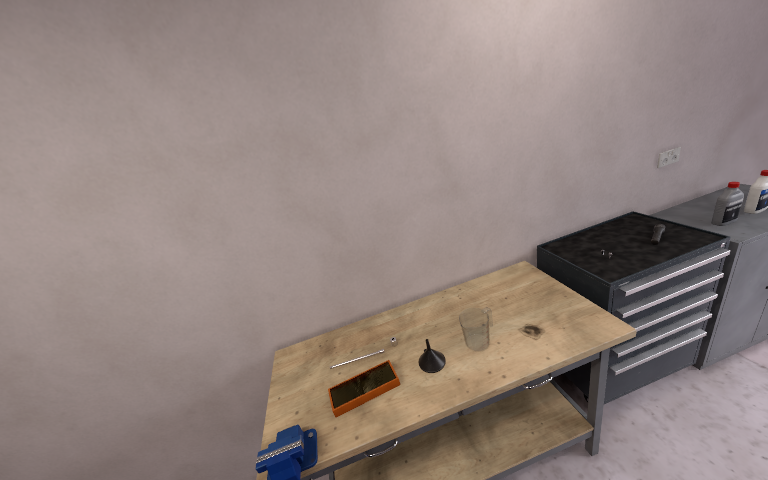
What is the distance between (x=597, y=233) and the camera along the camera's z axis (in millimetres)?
1682

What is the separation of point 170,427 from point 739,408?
3.072m

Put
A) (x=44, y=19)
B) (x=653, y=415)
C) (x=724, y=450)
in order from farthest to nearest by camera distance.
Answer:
(x=653, y=415)
(x=724, y=450)
(x=44, y=19)

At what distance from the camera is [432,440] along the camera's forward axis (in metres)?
1.571

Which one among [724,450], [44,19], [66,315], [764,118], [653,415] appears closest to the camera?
[44,19]

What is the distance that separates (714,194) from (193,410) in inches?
132.94

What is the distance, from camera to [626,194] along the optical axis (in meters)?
1.731

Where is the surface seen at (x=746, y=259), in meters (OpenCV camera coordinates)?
(1.853, 0.100, 1.483)

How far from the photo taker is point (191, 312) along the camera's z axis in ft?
4.443

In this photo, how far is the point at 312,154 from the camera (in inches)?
48.64

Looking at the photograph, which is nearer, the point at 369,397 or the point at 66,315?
the point at 369,397

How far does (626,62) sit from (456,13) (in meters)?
0.937

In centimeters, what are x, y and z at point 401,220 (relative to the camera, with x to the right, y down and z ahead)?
(8.7, -9.7, 144.3)

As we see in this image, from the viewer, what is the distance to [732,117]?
5.625 feet

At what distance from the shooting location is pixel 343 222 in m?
1.375

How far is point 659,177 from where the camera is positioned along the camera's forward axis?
174.5cm

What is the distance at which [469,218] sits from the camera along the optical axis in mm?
1532

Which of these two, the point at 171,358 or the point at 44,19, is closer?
the point at 44,19

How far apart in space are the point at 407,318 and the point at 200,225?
3.459 ft

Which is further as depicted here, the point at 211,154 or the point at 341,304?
the point at 341,304

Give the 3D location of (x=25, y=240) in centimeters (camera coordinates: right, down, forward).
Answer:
(-136.1, 0.2, 110.1)

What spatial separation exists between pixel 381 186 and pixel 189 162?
784 millimetres

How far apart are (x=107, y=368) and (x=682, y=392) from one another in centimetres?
308.4
